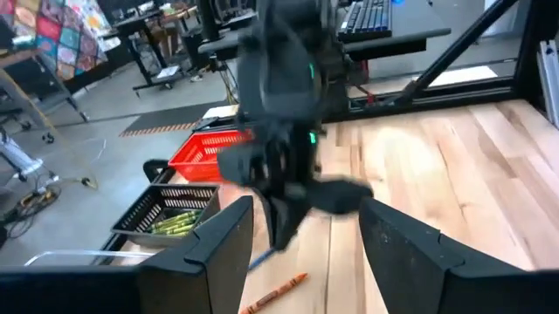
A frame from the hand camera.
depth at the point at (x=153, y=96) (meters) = 4.004
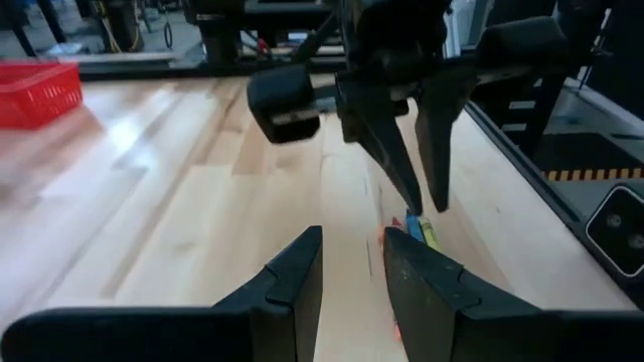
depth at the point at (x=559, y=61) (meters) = 0.192
